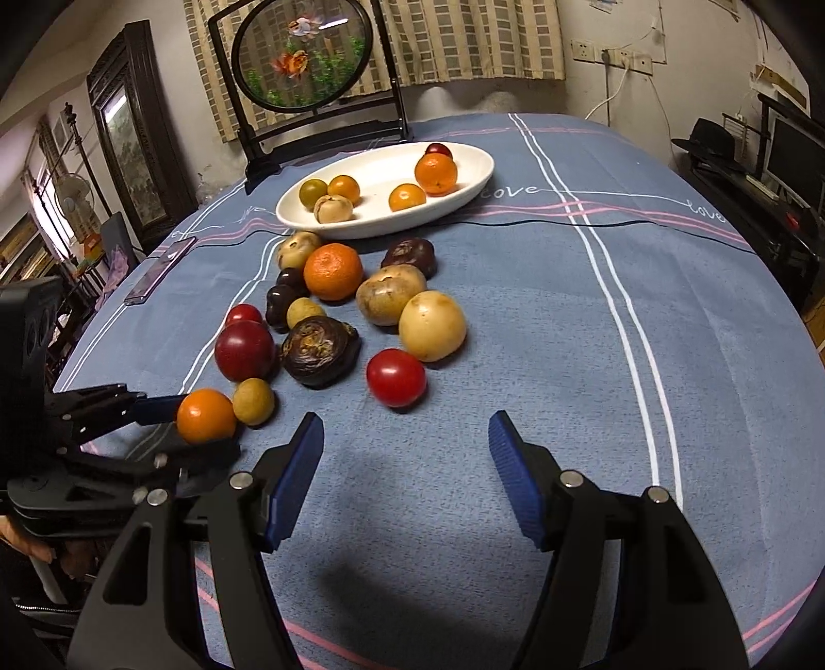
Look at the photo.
Of the two, the white plate and the orange fruit, the one nearest the camera is the orange fruit.
The red tomato measures 3.1 centimetres across.
Seen from the camera, of the red tomato and the phone the further one is the phone.
